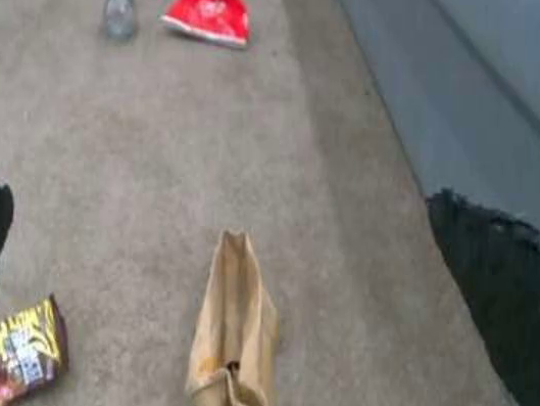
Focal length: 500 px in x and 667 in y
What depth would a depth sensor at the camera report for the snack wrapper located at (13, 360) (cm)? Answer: About 43.2 centimeters
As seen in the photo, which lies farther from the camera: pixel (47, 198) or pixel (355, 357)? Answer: Pixel (47, 198)
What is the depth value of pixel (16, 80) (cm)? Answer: About 79.0 centimeters
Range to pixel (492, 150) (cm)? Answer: About 52.8 centimeters
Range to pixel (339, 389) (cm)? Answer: About 48.0 centimeters
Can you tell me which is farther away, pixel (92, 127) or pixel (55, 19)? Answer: Pixel (55, 19)
